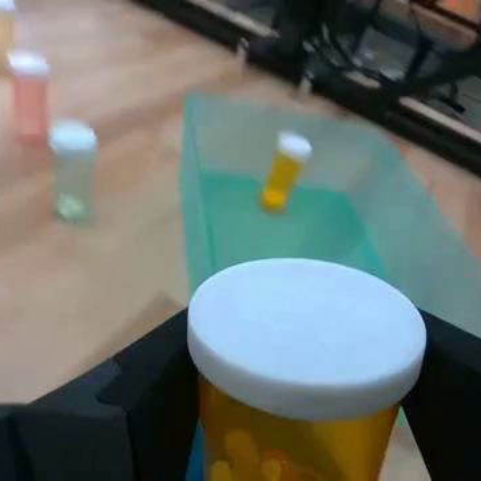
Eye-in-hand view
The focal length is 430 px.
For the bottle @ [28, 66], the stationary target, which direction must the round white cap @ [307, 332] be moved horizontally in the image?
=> Left.
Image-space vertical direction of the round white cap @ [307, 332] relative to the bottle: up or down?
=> Down.
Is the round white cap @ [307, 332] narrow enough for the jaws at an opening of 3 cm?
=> No.
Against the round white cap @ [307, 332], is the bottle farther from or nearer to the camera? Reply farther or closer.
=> Farther.
